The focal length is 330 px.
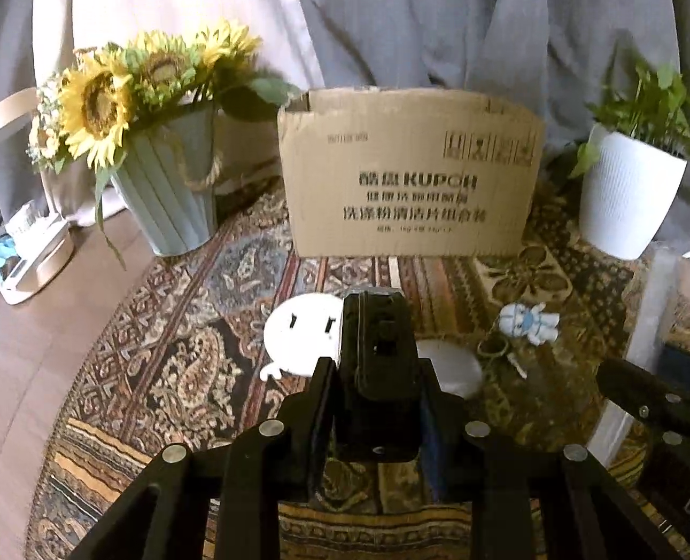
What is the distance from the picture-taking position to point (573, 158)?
402mm

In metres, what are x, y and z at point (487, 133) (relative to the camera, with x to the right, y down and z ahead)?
(0.113, -0.120, 0.229)

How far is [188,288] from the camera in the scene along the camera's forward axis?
1.015 ft

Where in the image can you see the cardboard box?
[410,173]

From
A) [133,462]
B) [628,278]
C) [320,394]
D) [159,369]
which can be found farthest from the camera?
[628,278]

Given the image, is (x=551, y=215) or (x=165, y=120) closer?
(x=165, y=120)

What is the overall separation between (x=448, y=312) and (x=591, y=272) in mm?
190

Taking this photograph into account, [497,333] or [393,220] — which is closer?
[497,333]

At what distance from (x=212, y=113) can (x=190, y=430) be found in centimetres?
30.5

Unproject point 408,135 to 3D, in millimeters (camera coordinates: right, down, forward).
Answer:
(48, -115, 240)

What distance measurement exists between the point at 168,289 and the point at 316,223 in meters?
0.171

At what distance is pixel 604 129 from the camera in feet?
0.807

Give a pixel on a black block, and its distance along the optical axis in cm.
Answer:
(378, 349), 10.0 cm

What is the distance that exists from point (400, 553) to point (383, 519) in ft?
0.074

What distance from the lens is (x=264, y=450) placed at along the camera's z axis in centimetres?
6.9

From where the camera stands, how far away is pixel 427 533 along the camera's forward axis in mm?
131

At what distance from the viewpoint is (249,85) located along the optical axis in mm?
324

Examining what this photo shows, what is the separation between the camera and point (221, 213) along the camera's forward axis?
0.430 m

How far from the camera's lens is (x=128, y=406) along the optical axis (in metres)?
0.201
